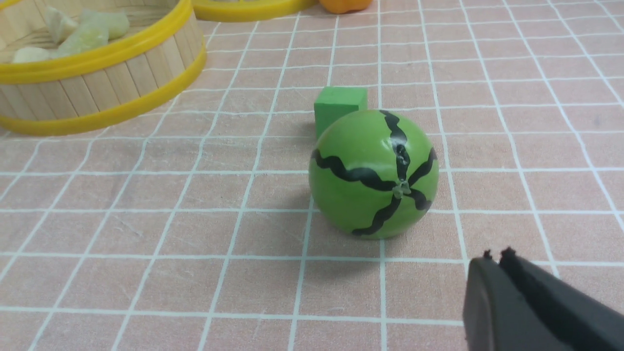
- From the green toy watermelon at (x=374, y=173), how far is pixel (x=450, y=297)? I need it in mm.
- about 83 mm
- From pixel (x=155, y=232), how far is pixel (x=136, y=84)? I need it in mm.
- about 161 mm
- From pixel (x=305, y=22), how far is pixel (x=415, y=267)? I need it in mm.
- about 359 mm
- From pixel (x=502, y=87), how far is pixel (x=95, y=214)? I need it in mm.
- about 345 mm
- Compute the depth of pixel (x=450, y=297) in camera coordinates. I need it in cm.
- about 24.7 cm
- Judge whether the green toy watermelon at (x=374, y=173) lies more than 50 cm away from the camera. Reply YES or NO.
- NO
